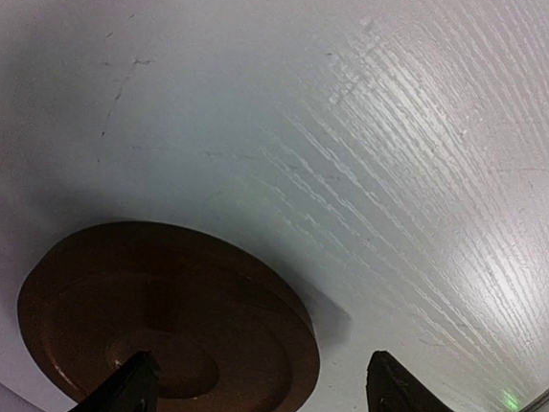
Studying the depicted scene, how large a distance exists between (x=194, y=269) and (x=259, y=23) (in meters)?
0.064

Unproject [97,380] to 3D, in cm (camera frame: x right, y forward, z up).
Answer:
(-7.0, 10.4, -7.0)

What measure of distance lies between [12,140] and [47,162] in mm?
14

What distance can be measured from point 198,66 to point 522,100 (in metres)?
0.094

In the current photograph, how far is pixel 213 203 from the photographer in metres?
0.085

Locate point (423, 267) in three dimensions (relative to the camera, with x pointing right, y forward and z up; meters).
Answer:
(0.049, 0.099, -0.020)

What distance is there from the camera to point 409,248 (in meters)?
0.096

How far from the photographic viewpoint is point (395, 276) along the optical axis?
0.100 metres

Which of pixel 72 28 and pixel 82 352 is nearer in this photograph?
pixel 72 28

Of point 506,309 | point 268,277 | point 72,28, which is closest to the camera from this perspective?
point 72,28

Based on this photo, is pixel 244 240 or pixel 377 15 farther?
pixel 244 240

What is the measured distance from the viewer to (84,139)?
0.075 metres

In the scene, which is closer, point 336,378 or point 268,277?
point 268,277

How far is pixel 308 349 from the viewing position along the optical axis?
4.00 inches

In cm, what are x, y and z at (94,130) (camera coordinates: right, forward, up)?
(-4.6, 7.4, 1.9)

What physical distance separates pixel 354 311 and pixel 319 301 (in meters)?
0.014

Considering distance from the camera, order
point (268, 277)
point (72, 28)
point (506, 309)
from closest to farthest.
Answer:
1. point (72, 28)
2. point (268, 277)
3. point (506, 309)

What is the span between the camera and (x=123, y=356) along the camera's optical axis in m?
0.099

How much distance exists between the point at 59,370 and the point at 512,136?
18.2 cm

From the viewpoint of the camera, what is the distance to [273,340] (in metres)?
0.098

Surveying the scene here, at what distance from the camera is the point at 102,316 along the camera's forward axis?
0.294ft

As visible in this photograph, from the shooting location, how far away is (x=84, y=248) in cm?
8.0

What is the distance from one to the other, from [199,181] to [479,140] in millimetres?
80
